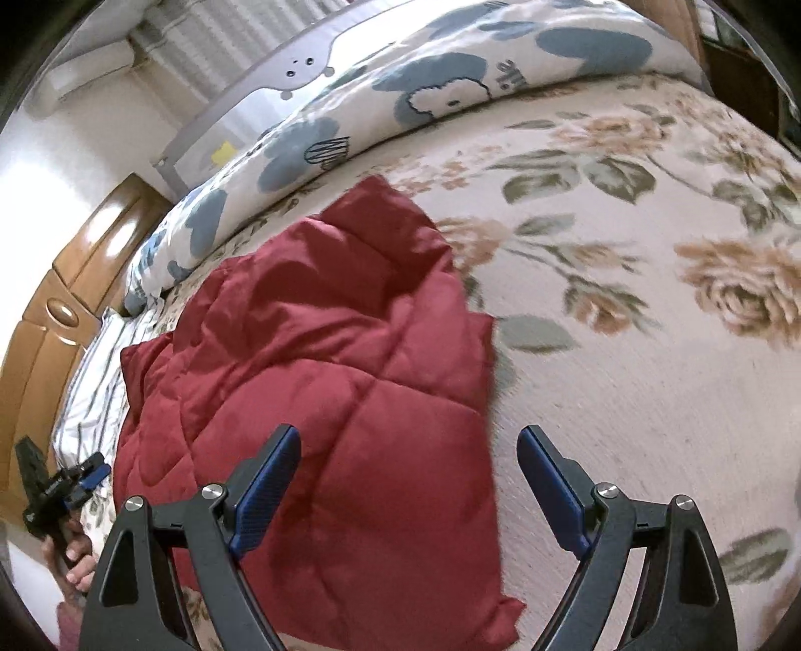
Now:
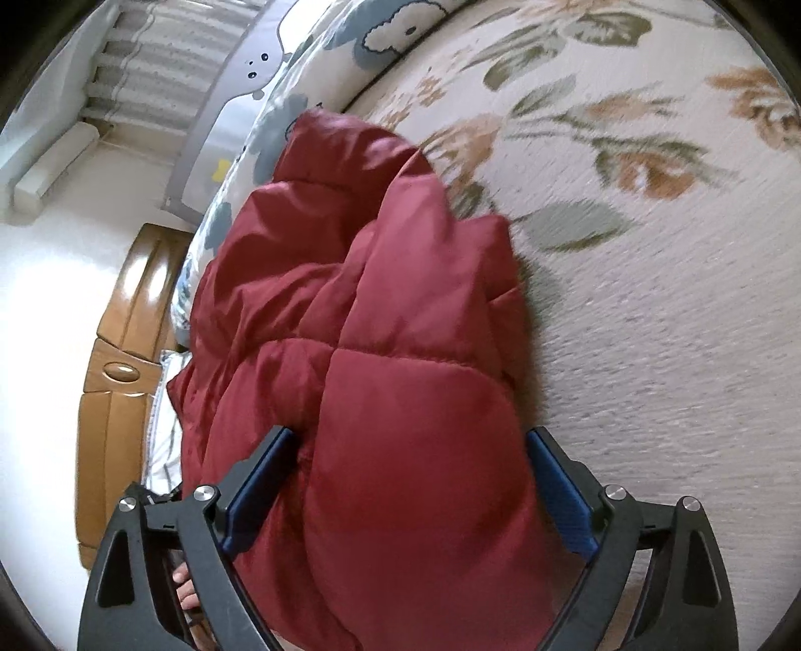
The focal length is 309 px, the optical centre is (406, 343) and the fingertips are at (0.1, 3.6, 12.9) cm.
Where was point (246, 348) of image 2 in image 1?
[279, 357]
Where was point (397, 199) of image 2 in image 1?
[438, 289]
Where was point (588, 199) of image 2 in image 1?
[551, 319]
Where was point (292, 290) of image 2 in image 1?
[337, 326]
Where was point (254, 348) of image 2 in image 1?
[287, 360]
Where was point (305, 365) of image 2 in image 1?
[347, 387]
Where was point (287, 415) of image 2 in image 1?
[312, 422]
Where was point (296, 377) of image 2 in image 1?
[334, 394]
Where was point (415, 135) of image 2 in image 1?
[430, 213]
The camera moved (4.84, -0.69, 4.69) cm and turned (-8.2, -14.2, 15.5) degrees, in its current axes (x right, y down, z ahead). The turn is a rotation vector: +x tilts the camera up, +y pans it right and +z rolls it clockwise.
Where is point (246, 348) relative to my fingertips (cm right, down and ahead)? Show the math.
In image 1: (279, 357)
Lens distortion: significant, but it mostly cancels in the depth
With the camera's turn undone = (279, 357) rotated by (8.2, 14.2, -15.5) degrees = (363, 335)
Parallax in x = 363 − 246 = 117 px
Pixels from centre = 363 − 406 = -43 px
Depth = (focal length × move right − pixels from centre × move ahead) / parallax = (309 × 4.84 − (-43) × 4.69) / 117 = (1495.56 − (-201.67)) / 117 = 1697.23 / 117 = 14.5 cm
Right of the camera ≈ -8.3 cm
Down from the camera ≈ 0.3 cm
Offset = (right, down, depth) − fingertips = (-8.3, 0.3, 14.5) − (0.1, 3.6, 12.9) = (-8.4, -3.3, 1.6) cm
Would the fingertips close on that exact spot? no
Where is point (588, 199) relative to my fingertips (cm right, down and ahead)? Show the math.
In image 1: (551, 319)
Lens distortion: too large to triangulate
Depth by eye ≈ 11.7 cm
Right of the camera ≈ 8.7 cm
Down from the camera ≈ -6.9 cm
Offset = (right, down, depth) − fingertips = (8.7, -6.9, 11.7) − (0.1, 3.6, 12.9) = (8.6, -10.5, -1.2) cm
Would the fingertips close on that exact spot? no
